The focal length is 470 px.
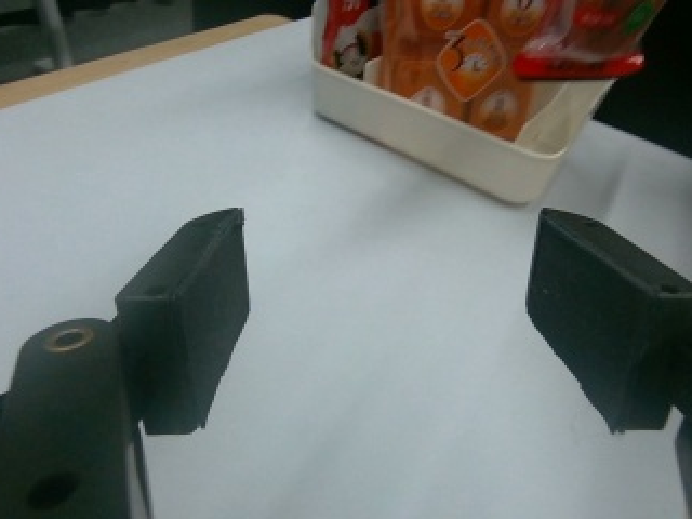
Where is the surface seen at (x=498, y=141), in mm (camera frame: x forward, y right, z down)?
(332, 109, -84)

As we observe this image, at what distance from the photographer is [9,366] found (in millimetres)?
220

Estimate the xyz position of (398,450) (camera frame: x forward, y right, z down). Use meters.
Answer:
(0.215, 0.025, 0.088)

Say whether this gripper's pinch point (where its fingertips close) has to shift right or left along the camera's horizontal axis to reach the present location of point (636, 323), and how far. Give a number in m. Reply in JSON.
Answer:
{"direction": "right", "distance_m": 0.039}

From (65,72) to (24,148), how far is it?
157mm

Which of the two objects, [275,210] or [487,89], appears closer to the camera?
[275,210]

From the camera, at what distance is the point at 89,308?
9.79 inches

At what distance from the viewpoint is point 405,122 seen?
368mm

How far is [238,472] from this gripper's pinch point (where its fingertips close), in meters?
0.142

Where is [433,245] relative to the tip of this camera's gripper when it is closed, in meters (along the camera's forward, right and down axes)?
(0.214, 0.052, -0.005)

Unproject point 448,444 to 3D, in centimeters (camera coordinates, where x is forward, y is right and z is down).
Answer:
(22.1, 4.9, 8.8)

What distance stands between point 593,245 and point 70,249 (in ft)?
0.920

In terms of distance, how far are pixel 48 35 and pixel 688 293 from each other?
198.7 centimetres

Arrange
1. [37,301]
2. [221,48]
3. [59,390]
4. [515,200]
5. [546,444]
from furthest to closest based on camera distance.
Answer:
[221,48]
[515,200]
[37,301]
[546,444]
[59,390]

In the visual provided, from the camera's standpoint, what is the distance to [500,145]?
0.332 m

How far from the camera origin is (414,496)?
20.1 centimetres

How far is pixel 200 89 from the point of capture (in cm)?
43.4

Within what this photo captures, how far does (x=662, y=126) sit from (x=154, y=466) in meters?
0.614

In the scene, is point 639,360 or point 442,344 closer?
point 639,360

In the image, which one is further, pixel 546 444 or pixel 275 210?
pixel 275 210

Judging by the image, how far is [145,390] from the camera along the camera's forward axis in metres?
0.078

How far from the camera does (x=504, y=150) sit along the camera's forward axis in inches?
13.08

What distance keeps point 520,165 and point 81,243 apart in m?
0.293

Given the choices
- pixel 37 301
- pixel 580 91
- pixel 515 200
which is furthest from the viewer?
pixel 580 91

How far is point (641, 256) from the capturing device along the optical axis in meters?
0.082

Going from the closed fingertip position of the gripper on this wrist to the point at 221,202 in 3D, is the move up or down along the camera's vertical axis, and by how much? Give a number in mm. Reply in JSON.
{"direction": "up", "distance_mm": 35}

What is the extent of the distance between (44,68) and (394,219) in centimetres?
192.6
